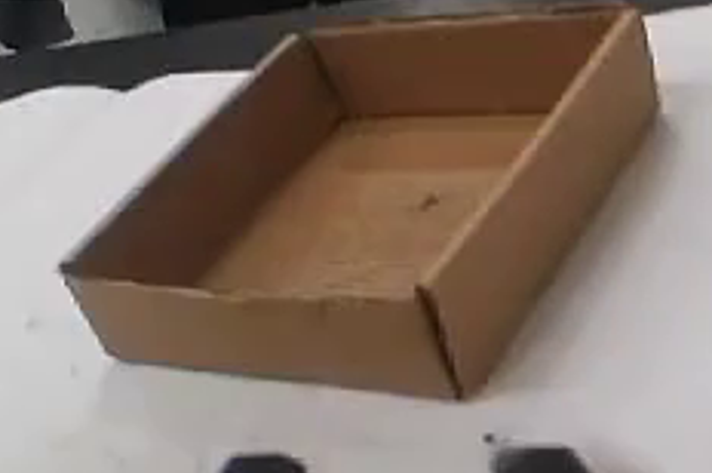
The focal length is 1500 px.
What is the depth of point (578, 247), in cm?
44.3
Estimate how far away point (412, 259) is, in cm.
47.0
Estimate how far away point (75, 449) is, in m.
0.451
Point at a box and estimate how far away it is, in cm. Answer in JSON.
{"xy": [379, 204], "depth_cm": 50.8}
